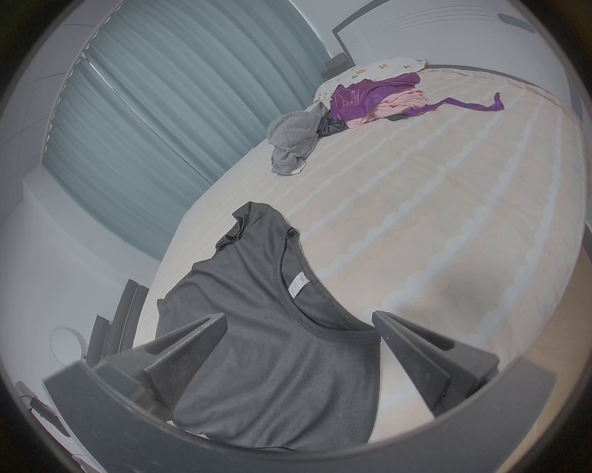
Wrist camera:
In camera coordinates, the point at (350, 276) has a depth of 172 mm.
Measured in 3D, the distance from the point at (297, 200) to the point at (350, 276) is 194 mm.
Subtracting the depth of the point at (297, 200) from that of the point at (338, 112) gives 64 mm.
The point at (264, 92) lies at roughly 1081 mm from the camera.
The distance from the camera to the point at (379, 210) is 197 mm.
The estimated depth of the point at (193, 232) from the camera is 683 mm.
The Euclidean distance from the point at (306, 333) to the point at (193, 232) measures 735 mm.
